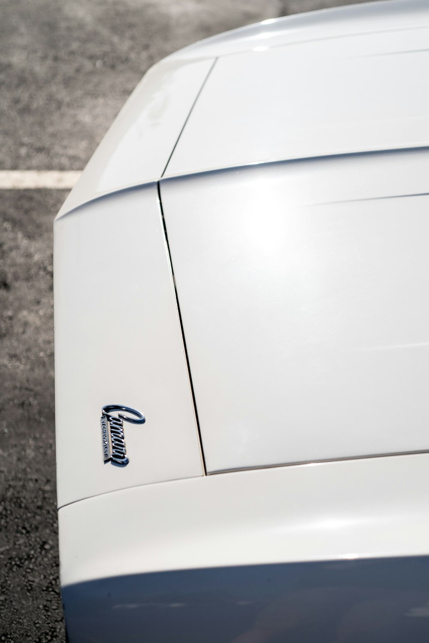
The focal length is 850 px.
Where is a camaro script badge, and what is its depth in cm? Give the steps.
Pixel: (117, 431)
Edges: (112, 463), (121, 406)
Size in pixels = sqrt((121 - 112)**2 + (463 - 406)**2) = 58 px
Real size ~ 13.5 cm
Distance = focal length * real size / size in pixels = 850 * 13.5 / 58 = 197.8 cm
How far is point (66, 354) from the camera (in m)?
2.150
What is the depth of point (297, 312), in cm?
203.4
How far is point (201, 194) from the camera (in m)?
2.288
